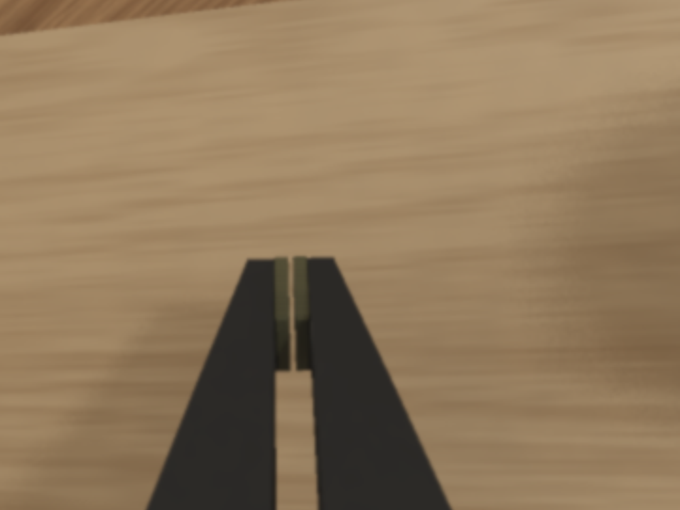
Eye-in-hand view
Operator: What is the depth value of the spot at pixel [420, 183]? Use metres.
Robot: 0.178m
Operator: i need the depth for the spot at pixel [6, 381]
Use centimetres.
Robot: 19.1cm
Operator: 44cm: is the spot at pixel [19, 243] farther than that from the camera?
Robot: No
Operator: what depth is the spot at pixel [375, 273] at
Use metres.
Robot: 0.178m
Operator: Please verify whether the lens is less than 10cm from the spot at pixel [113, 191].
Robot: No
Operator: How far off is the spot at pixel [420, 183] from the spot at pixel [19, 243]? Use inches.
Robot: 3.8in
